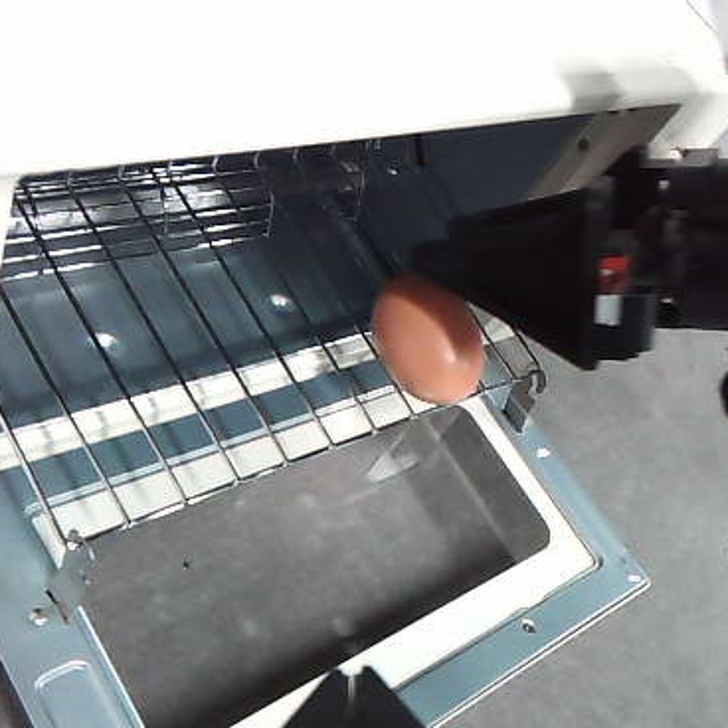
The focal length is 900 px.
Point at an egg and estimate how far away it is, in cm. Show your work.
Location: (428, 341)
Edge pixels: (372, 313), (482, 368)
Span in the image = √((482 - 372)² + (368 - 313)²) = 123 px
Real span ≈ 5.3 cm
Depth = focal length · real span / span in the image = 900 · 5.3 / 123 = 38.8 cm
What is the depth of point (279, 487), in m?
0.436
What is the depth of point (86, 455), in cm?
35.5
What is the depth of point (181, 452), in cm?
37.5
